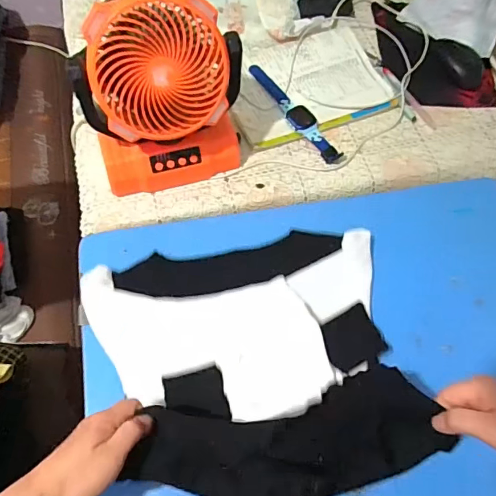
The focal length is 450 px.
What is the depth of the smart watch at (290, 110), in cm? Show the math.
Endpoints: (250, 66), (341, 161)
Real size ≈ 20.9 cm
Size in pixels = √((341 − 250)² + (161 − 66)²) = 132 px
Depth = focal length × real size ÷ size in pixels = 450 × 20.9 ÷ 132 = 71.2 cm
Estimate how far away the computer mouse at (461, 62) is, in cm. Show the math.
Endpoints: (433, 40), (476, 89)
Real size ≈ 11.2 cm
Size in pixels = √((476 − 433)² + (89 − 40)²) = 65 px
Depth = focal length × real size ÷ size in pixels = 450 × 11.2 ÷ 65 = 77.5 cm
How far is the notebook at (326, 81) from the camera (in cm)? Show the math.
Endpoints: (235, 123), (387, 81)
Real size ≈ 25.9 cm
Size in pixels = √((387 − 235)² + (123 − 81)²) = 158 px
Depth = focal length × real size ÷ size in pixels = 450 × 25.9 ÷ 158 = 73.8 cm
